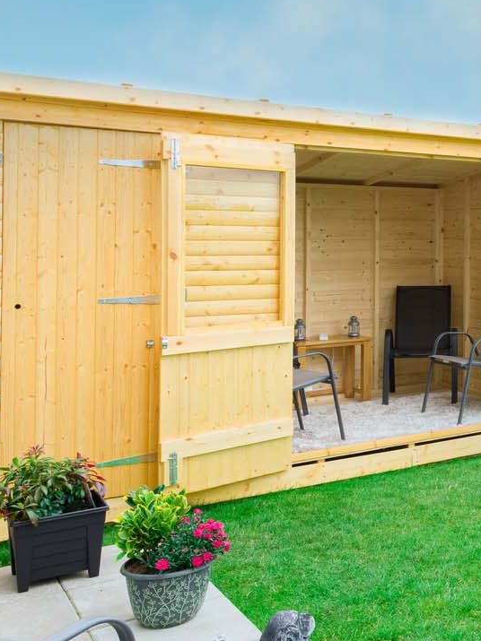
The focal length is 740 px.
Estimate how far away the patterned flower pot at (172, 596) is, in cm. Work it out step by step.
Endpoints: (120, 569), (211, 569)
Real span ≈ 34.5 cm
Apparent span = 211 - 120 = 91 px
Distance from the camera = focal length × real span / apparent span = 740 × 34.5 / 91 = 280.5 cm
